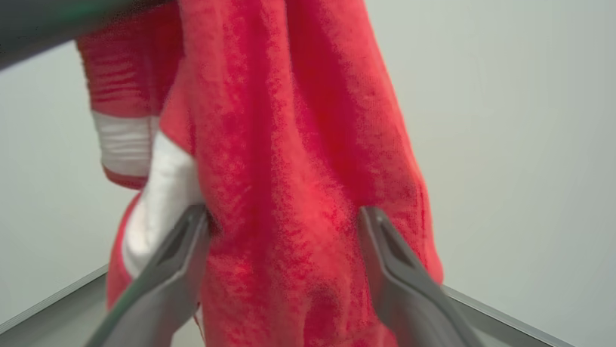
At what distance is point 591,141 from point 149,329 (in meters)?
0.613

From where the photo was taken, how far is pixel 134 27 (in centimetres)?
9.6

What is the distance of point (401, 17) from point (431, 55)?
0.246 feet

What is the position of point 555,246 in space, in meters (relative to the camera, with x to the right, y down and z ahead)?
(0.374, 0.111, 0.590)

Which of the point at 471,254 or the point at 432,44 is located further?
the point at 471,254

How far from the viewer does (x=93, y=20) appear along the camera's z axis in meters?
0.076

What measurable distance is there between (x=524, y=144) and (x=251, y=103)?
573mm

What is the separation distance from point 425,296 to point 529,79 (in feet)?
1.829

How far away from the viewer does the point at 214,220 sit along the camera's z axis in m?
0.102

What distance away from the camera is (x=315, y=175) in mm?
112

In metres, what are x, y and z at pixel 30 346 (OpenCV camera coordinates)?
(-0.475, 0.297, 0.575)

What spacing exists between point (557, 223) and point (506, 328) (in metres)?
0.227

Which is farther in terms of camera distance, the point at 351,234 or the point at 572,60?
the point at 572,60

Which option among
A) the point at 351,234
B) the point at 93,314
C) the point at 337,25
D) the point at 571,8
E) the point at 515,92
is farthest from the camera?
the point at 93,314

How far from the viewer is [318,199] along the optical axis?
0.365 ft

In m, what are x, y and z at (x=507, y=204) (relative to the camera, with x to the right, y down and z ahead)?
(0.309, 0.049, 0.605)

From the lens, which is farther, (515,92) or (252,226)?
(515,92)

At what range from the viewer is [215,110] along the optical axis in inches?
3.60

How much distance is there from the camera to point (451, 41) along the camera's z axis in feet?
1.868

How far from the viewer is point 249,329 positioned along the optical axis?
0.112 m

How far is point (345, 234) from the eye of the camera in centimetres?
11.7

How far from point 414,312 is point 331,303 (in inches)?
1.76

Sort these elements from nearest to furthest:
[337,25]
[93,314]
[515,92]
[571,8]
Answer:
[337,25] < [571,8] < [515,92] < [93,314]
